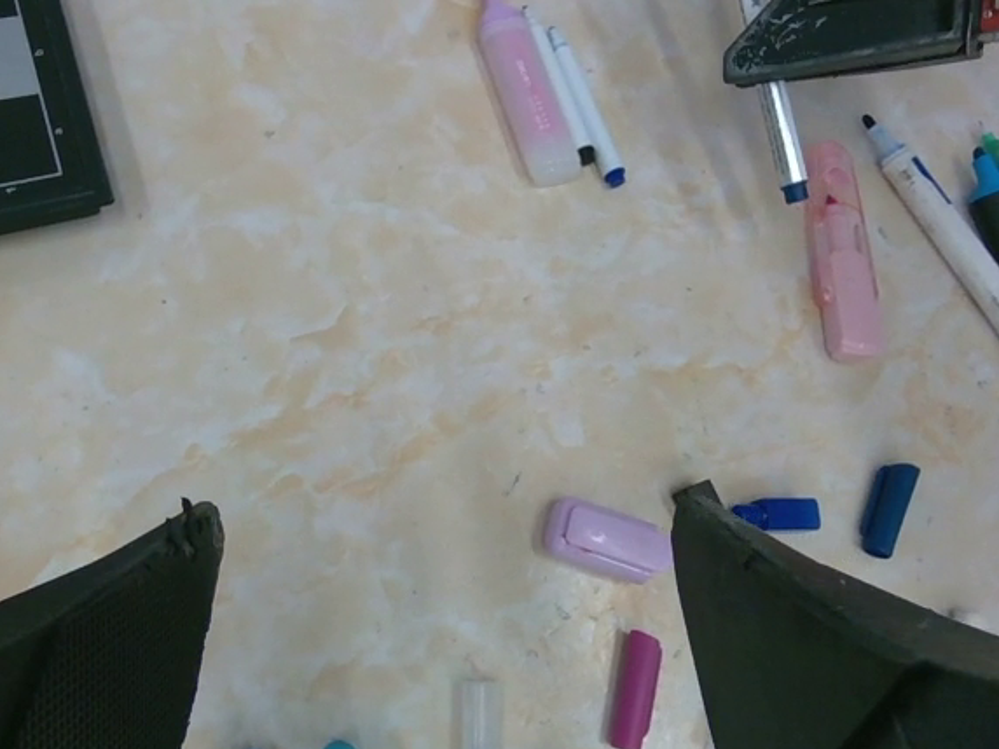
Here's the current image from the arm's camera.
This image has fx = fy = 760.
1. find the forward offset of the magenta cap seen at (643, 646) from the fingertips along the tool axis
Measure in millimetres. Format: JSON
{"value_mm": 33}
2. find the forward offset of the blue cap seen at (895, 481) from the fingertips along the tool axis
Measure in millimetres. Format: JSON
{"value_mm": 101}
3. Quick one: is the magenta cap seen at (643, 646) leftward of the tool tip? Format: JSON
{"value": false}
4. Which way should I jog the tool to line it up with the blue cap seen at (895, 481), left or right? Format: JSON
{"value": "right"}
